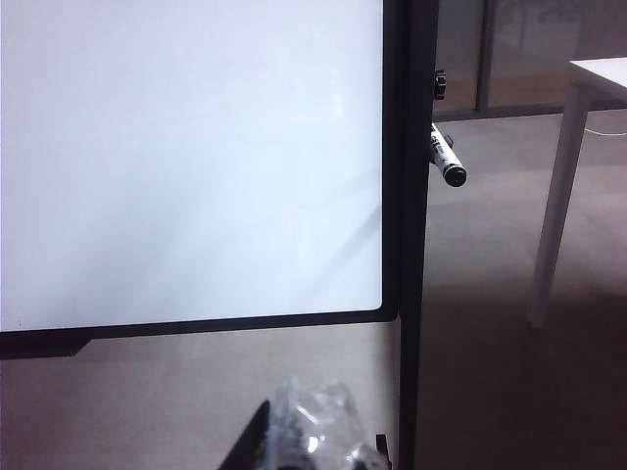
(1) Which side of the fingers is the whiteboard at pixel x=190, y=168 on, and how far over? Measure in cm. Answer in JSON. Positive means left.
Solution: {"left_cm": 10.7}
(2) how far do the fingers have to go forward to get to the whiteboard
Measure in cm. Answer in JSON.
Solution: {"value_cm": 29.1}
